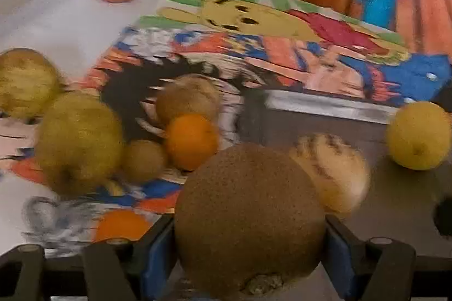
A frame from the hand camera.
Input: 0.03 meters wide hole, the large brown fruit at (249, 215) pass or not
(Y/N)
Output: N.
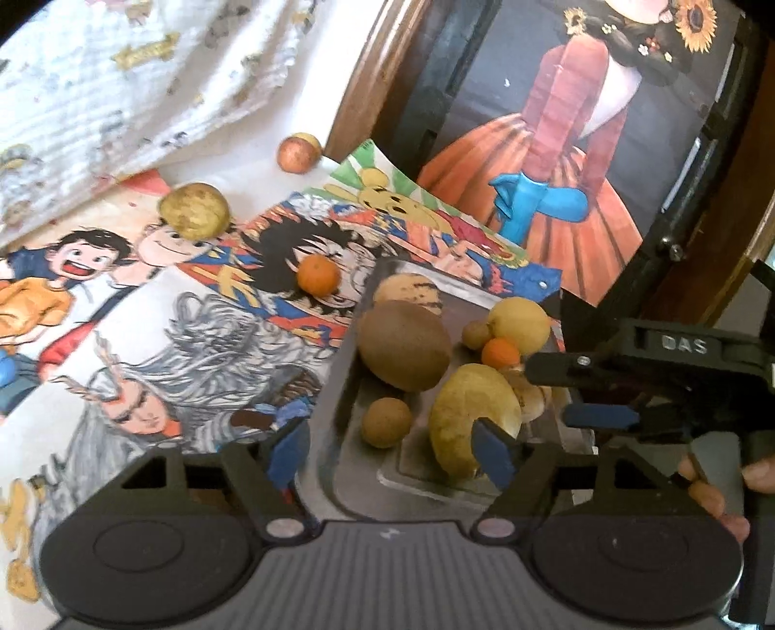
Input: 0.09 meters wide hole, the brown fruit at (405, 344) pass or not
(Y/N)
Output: Y.
